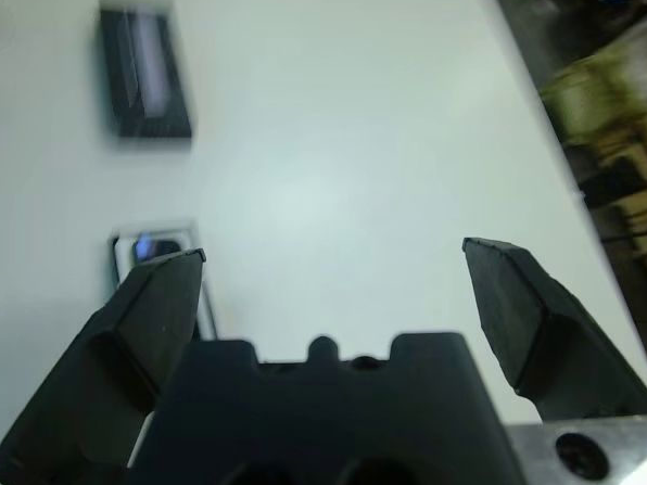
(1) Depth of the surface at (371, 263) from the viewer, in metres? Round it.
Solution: Seen from the camera, the surface at (371, 263) lies at a depth of 0.30 m.
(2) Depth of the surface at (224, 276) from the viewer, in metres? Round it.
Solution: Seen from the camera, the surface at (224, 276) lies at a depth of 0.24 m.
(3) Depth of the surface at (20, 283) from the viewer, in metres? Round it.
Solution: Seen from the camera, the surface at (20, 283) lies at a depth of 0.19 m.
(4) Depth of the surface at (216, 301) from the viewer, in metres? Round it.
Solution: Seen from the camera, the surface at (216, 301) lies at a depth of 0.23 m.
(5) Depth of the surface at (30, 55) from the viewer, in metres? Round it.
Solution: Seen from the camera, the surface at (30, 55) lies at a depth of 0.24 m.
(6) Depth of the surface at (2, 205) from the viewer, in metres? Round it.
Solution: Seen from the camera, the surface at (2, 205) lies at a depth of 0.20 m.
